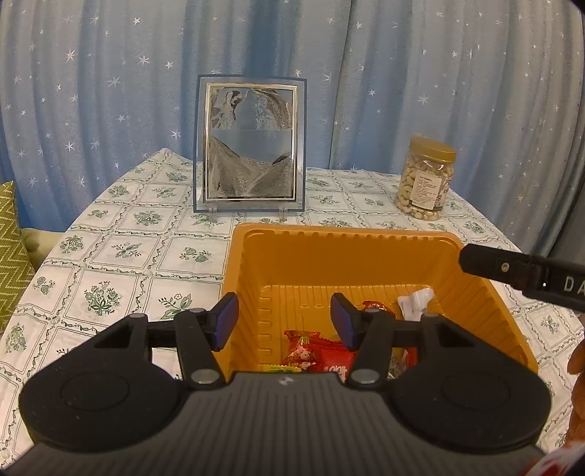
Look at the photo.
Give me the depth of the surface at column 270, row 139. 40.6 cm.
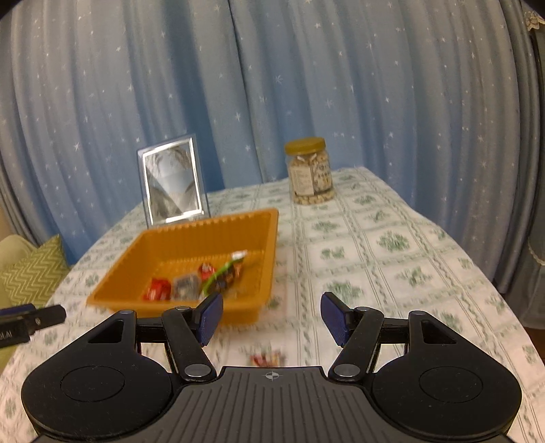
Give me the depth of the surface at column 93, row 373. 4.6 cm.
